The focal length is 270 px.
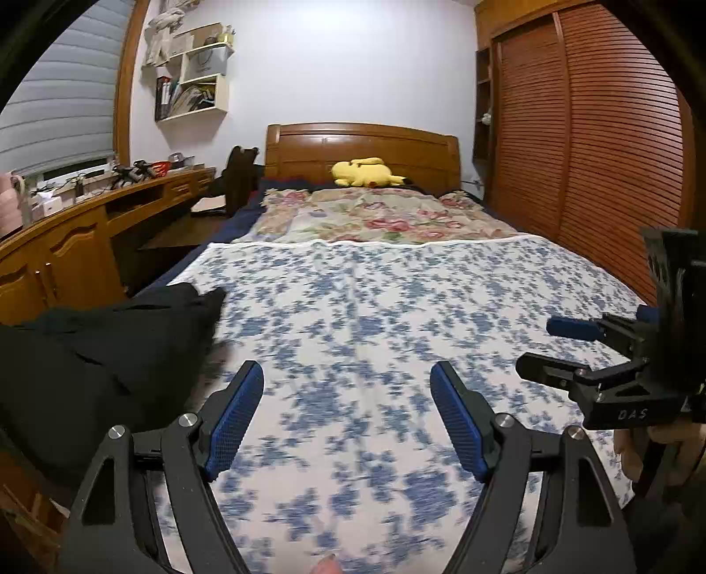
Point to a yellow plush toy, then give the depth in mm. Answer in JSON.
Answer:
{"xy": [366, 172], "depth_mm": 1580}

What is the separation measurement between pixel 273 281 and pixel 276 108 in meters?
1.679

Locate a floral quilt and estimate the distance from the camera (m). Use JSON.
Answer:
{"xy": [375, 217], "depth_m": 1.172}

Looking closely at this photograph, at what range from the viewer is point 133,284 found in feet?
3.297

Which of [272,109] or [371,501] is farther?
[272,109]

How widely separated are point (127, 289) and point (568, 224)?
205.0cm

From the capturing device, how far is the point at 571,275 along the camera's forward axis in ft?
2.043

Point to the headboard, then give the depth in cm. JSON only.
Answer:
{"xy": [362, 146], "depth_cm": 166.8}

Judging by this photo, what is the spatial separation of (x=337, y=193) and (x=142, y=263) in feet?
3.695

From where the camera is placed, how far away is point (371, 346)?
40.2 cm

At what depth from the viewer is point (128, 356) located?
7.73 inches

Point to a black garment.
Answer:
(88, 353)

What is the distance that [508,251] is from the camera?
79.3cm

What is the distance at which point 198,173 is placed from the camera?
1479 mm

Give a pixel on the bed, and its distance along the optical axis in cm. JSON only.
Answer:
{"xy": [375, 309], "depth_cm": 49.4}

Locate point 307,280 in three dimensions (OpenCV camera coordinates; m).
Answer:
(-0.084, -0.040, 0.582)

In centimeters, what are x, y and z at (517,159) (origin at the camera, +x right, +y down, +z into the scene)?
(100.2, -81.6, 122.2)

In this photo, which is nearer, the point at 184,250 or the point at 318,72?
the point at 184,250

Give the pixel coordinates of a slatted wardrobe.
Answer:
(596, 155)

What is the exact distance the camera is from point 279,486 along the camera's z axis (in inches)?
7.54

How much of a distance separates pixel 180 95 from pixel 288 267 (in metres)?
1.786

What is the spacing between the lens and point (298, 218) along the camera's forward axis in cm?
109.1

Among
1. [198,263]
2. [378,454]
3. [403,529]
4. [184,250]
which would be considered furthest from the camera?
[184,250]
